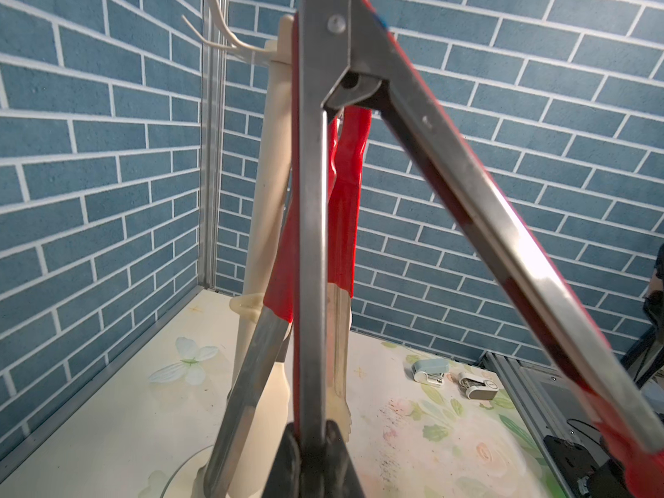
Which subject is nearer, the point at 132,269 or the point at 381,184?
the point at 132,269

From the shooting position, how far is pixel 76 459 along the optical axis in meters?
0.29

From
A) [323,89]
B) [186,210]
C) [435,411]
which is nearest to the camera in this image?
[323,89]

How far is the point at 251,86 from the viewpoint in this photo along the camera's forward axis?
559 mm

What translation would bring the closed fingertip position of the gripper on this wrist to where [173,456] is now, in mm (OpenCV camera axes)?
(-193, 188, 230)

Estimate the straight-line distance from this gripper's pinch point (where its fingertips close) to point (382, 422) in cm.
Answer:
42.8

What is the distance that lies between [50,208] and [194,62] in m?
0.34

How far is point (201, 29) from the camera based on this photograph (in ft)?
1.62

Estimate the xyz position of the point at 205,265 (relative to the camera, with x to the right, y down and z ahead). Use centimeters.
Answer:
(-32.3, 4.1, 67.9)

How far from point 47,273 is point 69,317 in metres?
0.07

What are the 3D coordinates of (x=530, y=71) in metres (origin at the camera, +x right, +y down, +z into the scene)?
(0.336, -0.282, 0.524)

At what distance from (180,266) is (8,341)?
0.33 m

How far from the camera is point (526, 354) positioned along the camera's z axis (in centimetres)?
71.8

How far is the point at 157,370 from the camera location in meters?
0.42

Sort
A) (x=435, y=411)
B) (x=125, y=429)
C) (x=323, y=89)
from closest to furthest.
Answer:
(x=323, y=89)
(x=125, y=429)
(x=435, y=411)

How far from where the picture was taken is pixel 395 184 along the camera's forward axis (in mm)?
602

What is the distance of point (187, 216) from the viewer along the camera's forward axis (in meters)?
0.58

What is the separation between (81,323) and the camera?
14.22 inches

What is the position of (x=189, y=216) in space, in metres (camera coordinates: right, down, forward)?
(-0.313, -0.064, 0.590)

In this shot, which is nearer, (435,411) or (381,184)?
(435,411)

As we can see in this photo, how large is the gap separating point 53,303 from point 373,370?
51.7 cm

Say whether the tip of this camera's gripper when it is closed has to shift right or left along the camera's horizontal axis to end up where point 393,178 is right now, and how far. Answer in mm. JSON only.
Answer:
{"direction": "right", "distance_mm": 131}

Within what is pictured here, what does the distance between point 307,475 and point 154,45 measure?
0.52 meters

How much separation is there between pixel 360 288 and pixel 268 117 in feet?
1.89

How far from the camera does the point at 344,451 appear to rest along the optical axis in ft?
0.24

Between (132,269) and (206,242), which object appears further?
(206,242)

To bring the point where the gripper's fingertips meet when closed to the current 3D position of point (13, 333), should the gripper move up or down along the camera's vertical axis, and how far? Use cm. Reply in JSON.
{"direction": "down", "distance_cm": 3.0}
